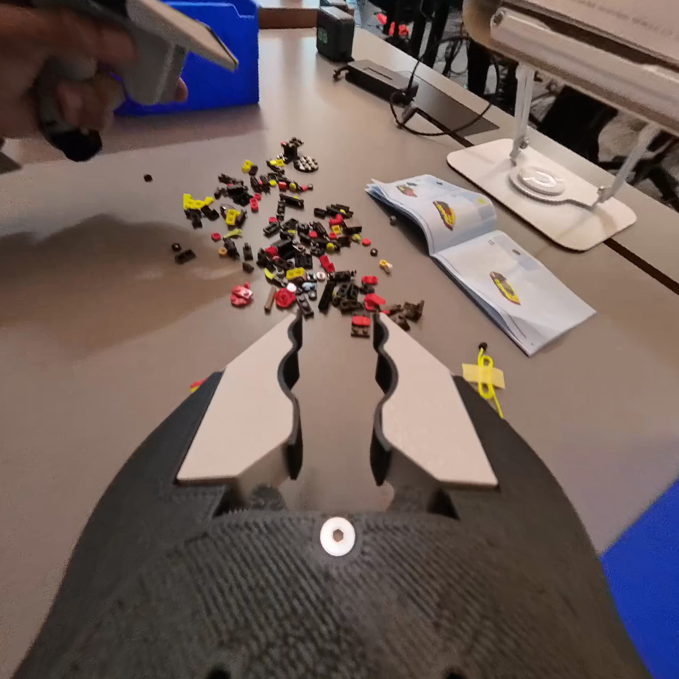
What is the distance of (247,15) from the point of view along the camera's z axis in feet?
1.251

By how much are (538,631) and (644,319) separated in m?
0.373

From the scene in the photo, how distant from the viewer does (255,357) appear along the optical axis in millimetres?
100

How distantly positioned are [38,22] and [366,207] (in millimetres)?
269

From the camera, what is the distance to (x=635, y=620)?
4.53 inches

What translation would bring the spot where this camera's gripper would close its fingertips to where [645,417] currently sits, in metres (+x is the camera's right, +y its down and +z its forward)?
(0.243, 0.077, 0.073)

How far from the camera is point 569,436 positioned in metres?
0.211

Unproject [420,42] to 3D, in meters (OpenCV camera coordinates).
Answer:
(0.576, -2.104, 2.021)

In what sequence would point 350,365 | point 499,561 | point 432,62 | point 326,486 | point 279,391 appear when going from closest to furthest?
1. point 499,561
2. point 279,391
3. point 326,486
4. point 350,365
5. point 432,62

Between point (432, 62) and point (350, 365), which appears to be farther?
point (432, 62)

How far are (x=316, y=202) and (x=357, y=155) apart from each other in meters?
0.125

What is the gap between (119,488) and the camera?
60mm

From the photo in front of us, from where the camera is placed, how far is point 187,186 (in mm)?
316

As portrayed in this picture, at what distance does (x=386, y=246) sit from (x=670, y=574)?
0.932 ft

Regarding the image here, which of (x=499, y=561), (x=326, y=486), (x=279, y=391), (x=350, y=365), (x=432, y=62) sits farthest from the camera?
(x=432, y=62)

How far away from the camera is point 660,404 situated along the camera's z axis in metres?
0.234

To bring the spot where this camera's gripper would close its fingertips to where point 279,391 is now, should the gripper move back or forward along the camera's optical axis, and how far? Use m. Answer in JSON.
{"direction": "back", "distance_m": 0.068}

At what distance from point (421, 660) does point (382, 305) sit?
0.734ft

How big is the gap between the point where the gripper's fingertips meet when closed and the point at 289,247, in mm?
152

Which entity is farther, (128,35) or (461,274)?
(461,274)

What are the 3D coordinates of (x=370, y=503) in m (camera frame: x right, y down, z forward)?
(0.019, 0.101, 0.175)

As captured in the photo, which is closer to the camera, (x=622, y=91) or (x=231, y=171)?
(x=622, y=91)

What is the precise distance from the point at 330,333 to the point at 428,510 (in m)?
0.179

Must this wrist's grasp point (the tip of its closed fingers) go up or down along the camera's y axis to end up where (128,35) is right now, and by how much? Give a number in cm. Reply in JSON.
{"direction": "up", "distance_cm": 18.6}

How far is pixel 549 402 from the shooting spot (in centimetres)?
22.5

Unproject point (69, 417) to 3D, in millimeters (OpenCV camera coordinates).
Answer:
(-173, 50, 182)

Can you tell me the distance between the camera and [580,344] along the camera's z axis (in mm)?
258
